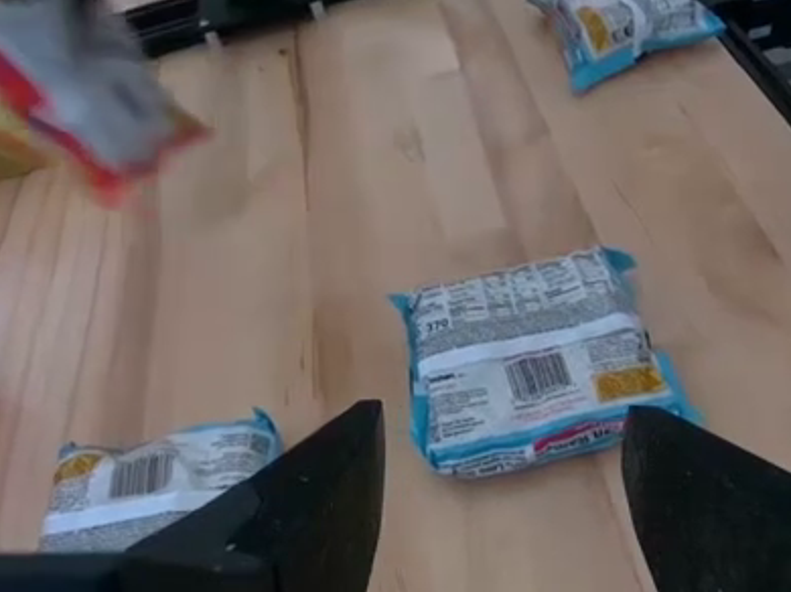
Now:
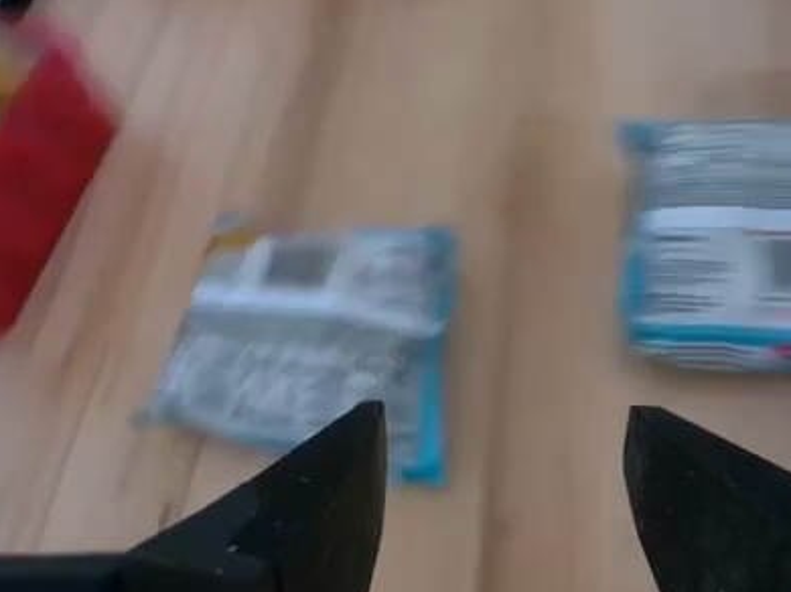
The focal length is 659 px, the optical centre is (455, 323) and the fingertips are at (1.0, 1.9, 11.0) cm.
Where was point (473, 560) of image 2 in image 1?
out of view
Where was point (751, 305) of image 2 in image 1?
[509, 415]
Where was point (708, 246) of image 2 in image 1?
[469, 378]
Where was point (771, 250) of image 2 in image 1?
[514, 370]
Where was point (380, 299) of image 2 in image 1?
[218, 483]
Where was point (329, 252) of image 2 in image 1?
[167, 454]
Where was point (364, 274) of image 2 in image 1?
[201, 466]
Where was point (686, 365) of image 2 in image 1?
[476, 475]
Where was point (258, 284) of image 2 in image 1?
[106, 500]
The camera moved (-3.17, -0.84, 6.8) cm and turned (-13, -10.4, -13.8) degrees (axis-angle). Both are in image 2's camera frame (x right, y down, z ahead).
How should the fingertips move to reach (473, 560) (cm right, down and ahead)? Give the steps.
Match in image 1: out of view, so can't triangulate
Estimated depth ≈ 26.1 cm
Right of the camera = (x - centre x) · depth / focal length = (473 - 455) · 26.1 / 659 = 0.7 cm
Down from the camera = (y - centre y) · depth / focal length = (560 - 323) · 26.1 / 659 = 9.4 cm
From the fingertips = (right, down, depth) - fingertips = (0.7, 9.4, 26.1) - (1.0, 1.9, 11.0) = (-0.3, 7.5, 15.1) cm
Between the fingers? no
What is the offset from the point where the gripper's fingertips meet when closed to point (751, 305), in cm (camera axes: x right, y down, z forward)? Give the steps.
Match in image 1: (509, 415)
Lens distortion: small
Corrected for the turn = (509, 415) rotated by (13, 10.4, 13.8) degrees = (625, 291)
Disparity in x = 625 - 751 = -126 px
Pixels from centre = 625 - 455 = 170 px
Depth = (focal length · move right - pixels from centre · move ahead) / disparity = (659 · (-3.17) - 170 · 6.8) / (-126) = (-2089.03 - 1156) / (-126) = -3245.03 / (-126) = 25.8 cm
Right of the camera = (x - centre x) · depth / focal length = (751 - 455) · 25.8 / 659 = 11.6 cm
Down from the camera = (y - centre y) · depth / focal length = (305 - 323) · 25.8 / 659 = -0.7 cm
From the fingertips = (right, down, depth) - fingertips = (11.6, -0.7, 25.8) - (1.0, 1.9, 11.0) = (10.6, -2.6, 14.8) cm
Between the fingers? no
